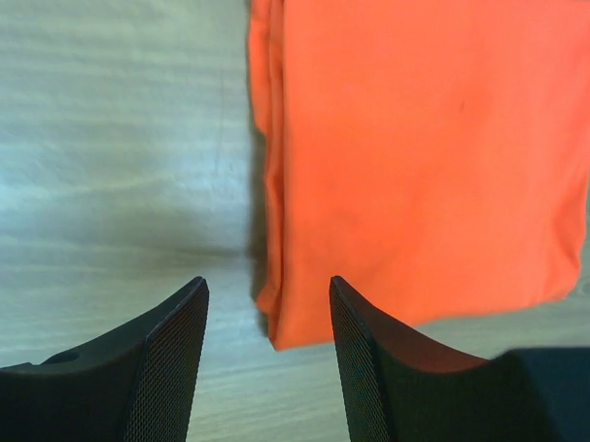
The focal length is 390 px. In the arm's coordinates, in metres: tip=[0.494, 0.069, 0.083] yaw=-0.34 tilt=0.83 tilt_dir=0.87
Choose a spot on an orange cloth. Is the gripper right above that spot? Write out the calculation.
Orange cloth: pixel (425, 125)
Spot straight below the gripper: (231, 261)
Gap right in the picture ≈ 0.105 m
Gap up in the picture ≈ 0.071 m
Picture right, in the arm's axes = (cos(yaw), sin(yaw)) = (cos(-0.34), sin(-0.34)) = (0.943, -0.333)
Picture up, in the arm's axes = (-sin(yaw), cos(yaw)) = (0.333, 0.943)
Move = gap right × picture right + gap up × picture up = 0.105 × (0.943, -0.333) + 0.071 × (0.333, 0.943) = (0.123, 0.032) m
Goal = tip + move = (0.494, 0.069) + (0.123, 0.032) = (0.617, 0.101) m
Length of the move = √(0.123² + 0.032²) = 0.127 m
Lined up (within 0.02 m)? 0.127 ≥ 0.02, so no
